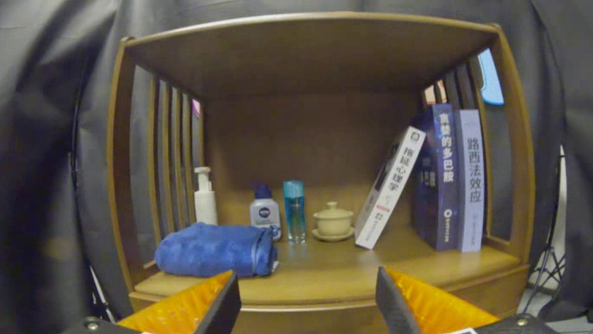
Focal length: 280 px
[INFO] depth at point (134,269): 325 millimetres
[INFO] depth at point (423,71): 482 millimetres
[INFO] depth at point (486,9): 690 millimetres
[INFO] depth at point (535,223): 722 millimetres
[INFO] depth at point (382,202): 460 millimetres
